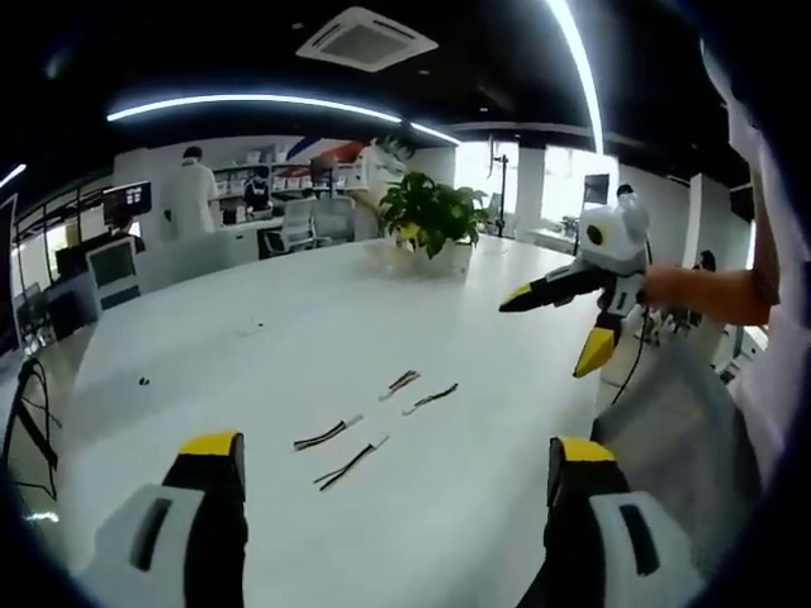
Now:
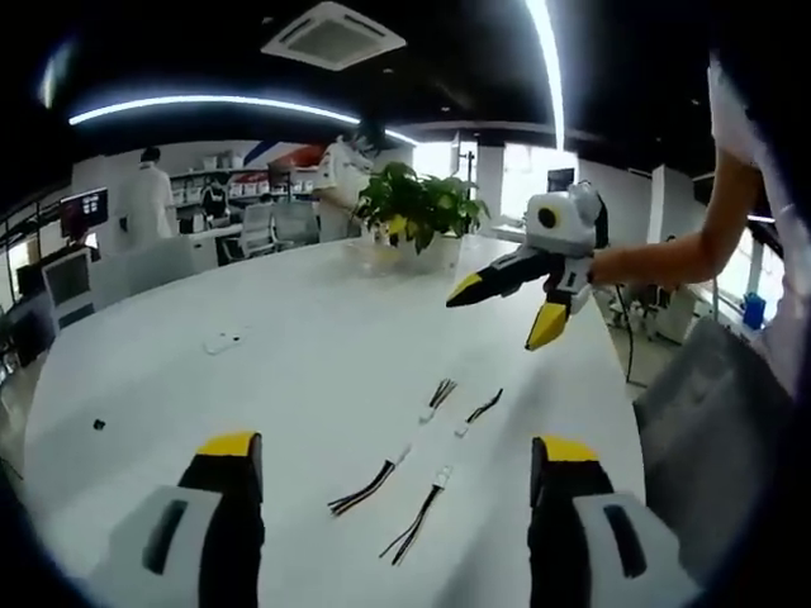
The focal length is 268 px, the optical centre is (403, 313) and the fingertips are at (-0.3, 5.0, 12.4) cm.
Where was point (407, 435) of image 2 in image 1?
[365, 406]
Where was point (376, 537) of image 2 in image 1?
[316, 470]
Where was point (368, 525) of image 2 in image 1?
[314, 460]
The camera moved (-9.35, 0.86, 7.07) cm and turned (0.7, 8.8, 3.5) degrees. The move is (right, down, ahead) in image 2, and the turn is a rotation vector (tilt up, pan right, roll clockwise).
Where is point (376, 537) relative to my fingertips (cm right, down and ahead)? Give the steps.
Match in image 1: (316, 470)
Lens distortion: too large to triangulate
Depth by eye ≈ 14.1 cm
Right of the camera ≈ -1.9 cm
Down from the camera ≈ 16.1 cm
Offset = (right, down, depth) − fingertips = (-1.9, 16.1, 14.1) − (-0.3, 5.0, 12.4) = (-1.6, 11.1, 1.7) cm
Between the fingers? no
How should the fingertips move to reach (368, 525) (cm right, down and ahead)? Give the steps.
Match in image 1: (314, 460)
Lens distortion: too large to triangulate
Depth by eye ≈ 15.1 cm
Right of the camera ≈ -2.6 cm
Down from the camera ≈ 15.6 cm
Offset = (right, down, depth) − fingertips = (-2.6, 15.6, 15.1) − (-0.3, 5.0, 12.4) = (-2.3, 10.6, 2.7) cm
Between the fingers? no
